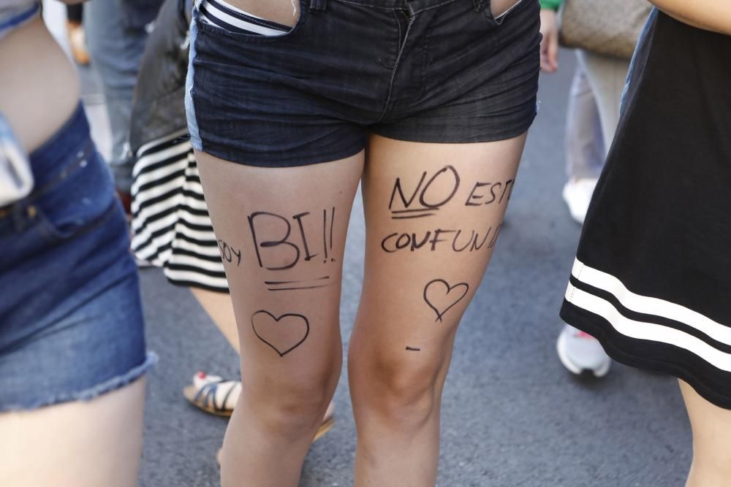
The distance between the lens and the white sneaker at column 582, row 353 is 2.4 m.
